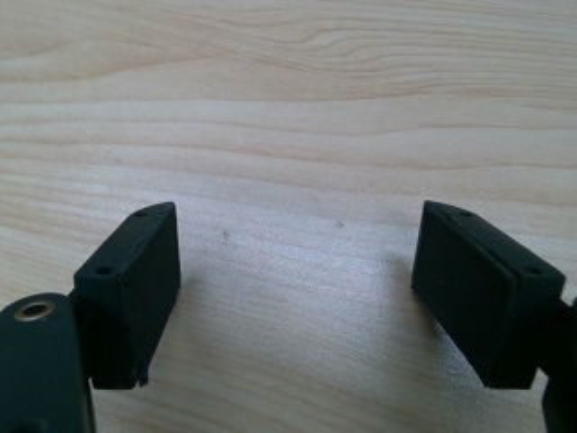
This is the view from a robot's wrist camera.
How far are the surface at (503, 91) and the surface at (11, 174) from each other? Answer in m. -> approximately 0.170m
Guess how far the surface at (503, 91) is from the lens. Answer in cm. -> approximately 14.3cm
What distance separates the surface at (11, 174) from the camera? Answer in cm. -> approximately 12.1cm
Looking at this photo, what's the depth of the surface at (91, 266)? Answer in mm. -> approximately 64mm
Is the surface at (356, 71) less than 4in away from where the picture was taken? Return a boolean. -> false
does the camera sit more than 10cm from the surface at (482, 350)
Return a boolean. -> false
